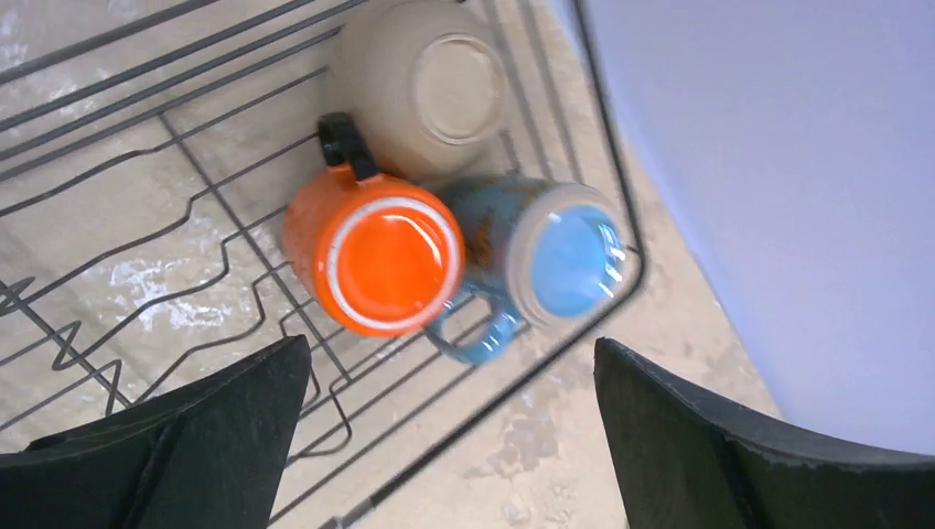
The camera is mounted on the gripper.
Q1. What's the horizontal offset of the blue mug from the tool tip in this view?
A1. 45 mm to the right

Q2. What's the left-right separation from the fingertips to the orange cup?
A2. 43 mm to the left

Q3. Estimate depth: the orange cup.
A3. 236 mm

Q4. What is the depth value of the blue mug?
A4. 255 mm

